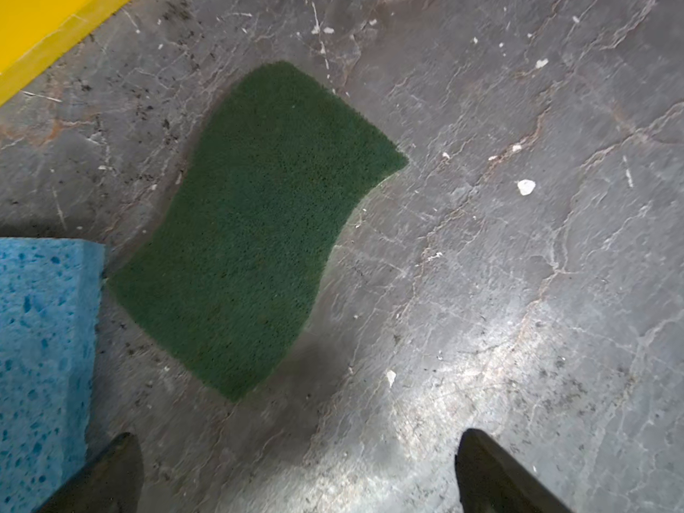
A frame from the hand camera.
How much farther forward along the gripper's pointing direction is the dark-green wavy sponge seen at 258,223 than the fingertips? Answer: Around 0.064 m to go.
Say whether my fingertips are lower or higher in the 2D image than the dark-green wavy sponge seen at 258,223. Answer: In the 2D image, the fingertips appear lower than the dark-green wavy sponge seen at 258,223.
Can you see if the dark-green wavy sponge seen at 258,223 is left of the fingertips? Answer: Yep
